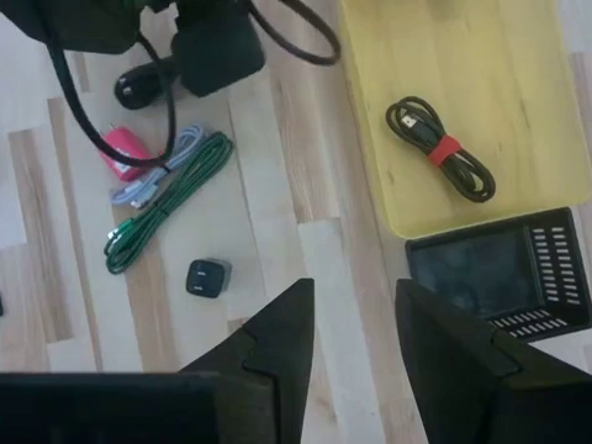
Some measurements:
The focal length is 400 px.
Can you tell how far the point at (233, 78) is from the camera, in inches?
11 in
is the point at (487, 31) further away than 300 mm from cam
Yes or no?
Yes
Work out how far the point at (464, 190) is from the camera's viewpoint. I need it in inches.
15 in
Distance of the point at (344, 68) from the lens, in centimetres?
41 cm
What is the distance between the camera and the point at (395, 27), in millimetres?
407 mm
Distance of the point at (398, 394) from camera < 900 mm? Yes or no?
Yes
